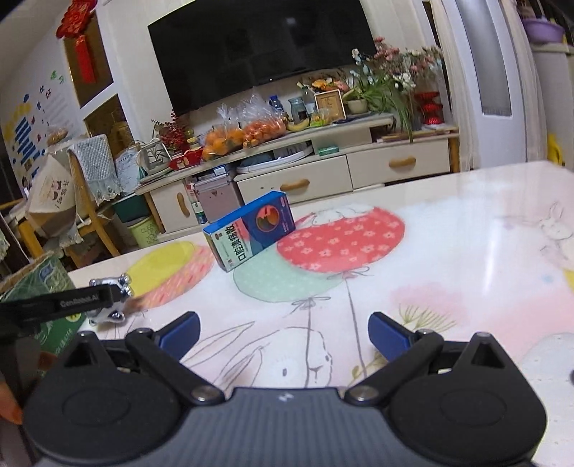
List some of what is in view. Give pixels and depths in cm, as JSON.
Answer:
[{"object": "box", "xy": [251, 230], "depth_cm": 30.2}]

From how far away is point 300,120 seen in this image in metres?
1.323

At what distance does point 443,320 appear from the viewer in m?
0.158

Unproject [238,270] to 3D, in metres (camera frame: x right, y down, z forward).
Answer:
(-0.055, 0.022, 0.295)

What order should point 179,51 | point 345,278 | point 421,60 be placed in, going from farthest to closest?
point 179,51 > point 421,60 > point 345,278

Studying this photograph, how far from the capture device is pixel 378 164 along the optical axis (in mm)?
1185

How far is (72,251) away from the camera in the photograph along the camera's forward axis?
4.576 feet

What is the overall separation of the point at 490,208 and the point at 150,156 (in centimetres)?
162.9

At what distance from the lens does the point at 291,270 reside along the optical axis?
265mm

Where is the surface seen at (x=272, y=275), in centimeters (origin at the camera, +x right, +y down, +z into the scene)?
(-1.4, 2.5, 26.8)

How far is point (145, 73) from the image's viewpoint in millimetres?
1234

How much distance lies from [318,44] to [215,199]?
3.340 ft

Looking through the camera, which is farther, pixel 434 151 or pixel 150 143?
pixel 150 143

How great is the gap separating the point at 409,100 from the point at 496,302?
4.353 ft

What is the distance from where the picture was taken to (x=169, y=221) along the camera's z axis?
1439 millimetres

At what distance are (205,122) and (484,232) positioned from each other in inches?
61.63

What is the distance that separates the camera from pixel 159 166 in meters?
1.336

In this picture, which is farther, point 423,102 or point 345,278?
point 423,102
